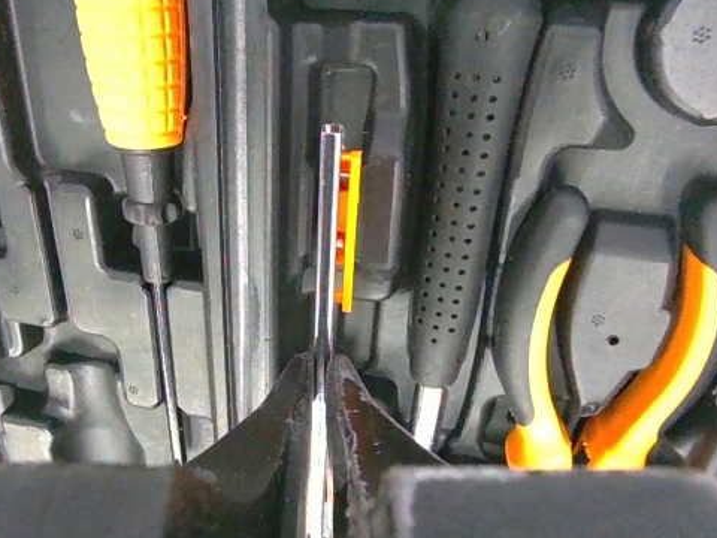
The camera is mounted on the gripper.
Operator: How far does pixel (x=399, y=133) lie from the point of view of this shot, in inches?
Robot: 6
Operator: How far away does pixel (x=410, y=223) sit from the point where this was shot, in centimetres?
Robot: 16
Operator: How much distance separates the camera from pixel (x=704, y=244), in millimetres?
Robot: 143
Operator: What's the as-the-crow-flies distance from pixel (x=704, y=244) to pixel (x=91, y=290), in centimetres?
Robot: 17
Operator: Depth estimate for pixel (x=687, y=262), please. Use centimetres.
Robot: 15
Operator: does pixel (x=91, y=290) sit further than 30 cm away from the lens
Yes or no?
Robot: No.
